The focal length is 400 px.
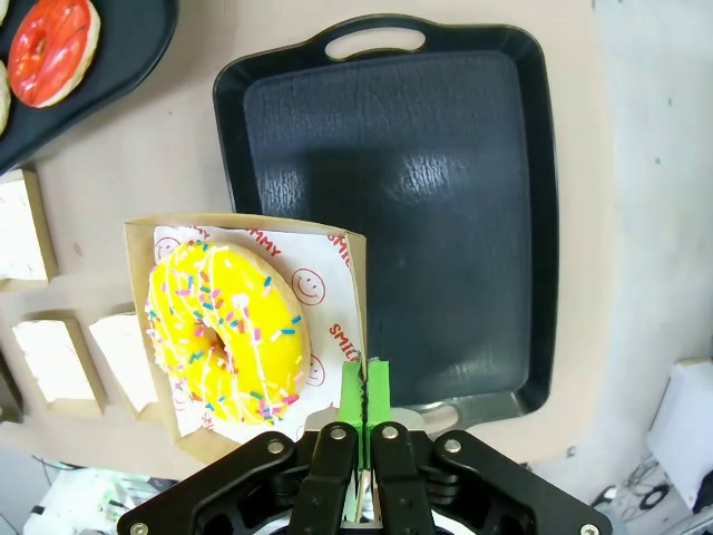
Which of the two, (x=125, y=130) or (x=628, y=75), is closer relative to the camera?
(x=125, y=130)

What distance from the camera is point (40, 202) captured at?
14.63 inches

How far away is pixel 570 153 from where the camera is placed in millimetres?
338

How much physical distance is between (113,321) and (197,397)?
0.29 metres

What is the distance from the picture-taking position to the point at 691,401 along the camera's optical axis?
124.1 centimetres

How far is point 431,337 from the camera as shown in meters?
0.40

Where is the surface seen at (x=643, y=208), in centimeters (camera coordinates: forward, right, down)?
(118.6, 102.7, -24.2)

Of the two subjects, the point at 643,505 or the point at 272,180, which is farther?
the point at 643,505

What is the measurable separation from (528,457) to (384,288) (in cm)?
31.1

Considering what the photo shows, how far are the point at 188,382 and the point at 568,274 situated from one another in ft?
1.19

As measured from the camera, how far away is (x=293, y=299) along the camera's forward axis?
0.507ft

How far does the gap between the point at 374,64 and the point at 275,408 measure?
11.49 inches

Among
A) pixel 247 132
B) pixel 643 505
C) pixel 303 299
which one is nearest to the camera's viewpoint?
pixel 303 299

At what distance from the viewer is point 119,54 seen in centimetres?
22.4

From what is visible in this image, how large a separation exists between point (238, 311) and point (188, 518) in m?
0.09

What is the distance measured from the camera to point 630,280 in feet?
4.18

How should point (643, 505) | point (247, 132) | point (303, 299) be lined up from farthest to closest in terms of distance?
point (643, 505), point (247, 132), point (303, 299)

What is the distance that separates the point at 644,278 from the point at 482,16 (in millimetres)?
1395

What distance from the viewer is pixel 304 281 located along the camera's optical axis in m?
0.16

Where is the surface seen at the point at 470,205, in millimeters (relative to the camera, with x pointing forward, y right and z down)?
(357, 103, -65)

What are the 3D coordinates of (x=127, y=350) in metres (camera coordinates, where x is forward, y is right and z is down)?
(0.408, -0.266, 0.086)

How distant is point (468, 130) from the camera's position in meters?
0.34

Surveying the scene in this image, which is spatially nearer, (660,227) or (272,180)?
(272,180)
